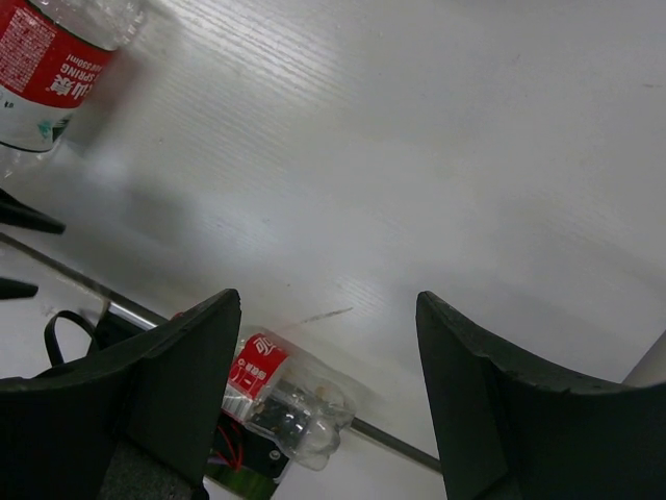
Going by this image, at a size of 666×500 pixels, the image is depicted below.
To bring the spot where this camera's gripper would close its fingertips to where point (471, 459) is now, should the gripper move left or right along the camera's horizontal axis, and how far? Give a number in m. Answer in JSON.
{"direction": "right", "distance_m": 0.033}

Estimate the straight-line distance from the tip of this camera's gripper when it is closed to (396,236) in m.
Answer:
0.17

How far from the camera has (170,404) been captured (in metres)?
0.09

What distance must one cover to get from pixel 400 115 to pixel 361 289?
13.2cm

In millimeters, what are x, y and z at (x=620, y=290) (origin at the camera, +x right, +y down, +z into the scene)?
(203, 31, 295)

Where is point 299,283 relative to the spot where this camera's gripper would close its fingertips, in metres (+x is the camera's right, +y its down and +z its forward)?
(-0.028, 0.010, 0.175)

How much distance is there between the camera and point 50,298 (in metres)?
0.35

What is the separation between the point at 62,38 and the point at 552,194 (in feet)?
1.09

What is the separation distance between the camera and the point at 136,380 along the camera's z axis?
7.5 cm

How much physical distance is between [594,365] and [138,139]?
1.281 ft

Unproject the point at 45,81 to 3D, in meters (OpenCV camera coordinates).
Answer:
(-0.188, -0.105, 0.256)

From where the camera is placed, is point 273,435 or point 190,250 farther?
point 273,435

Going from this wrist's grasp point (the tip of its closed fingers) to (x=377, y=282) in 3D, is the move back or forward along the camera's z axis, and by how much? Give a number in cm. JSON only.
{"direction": "forward", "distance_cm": 16.7}

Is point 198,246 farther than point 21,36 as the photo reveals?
Yes

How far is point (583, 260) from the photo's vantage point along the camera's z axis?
0.29 m

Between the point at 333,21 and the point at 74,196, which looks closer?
the point at 333,21

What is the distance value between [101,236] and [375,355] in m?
0.25

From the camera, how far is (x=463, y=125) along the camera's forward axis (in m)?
0.28

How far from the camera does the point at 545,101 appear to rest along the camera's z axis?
10.64 inches

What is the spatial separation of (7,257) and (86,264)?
71 millimetres

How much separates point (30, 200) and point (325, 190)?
0.813ft

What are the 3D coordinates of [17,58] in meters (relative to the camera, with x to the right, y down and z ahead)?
(-0.197, -0.114, 0.245)

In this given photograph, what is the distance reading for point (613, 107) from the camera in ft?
0.87

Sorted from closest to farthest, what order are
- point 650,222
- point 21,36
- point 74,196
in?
point 21,36 < point 650,222 < point 74,196

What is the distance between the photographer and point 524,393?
0.200ft

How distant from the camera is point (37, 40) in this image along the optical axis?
0.794 ft

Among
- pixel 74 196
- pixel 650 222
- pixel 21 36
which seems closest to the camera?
pixel 21 36
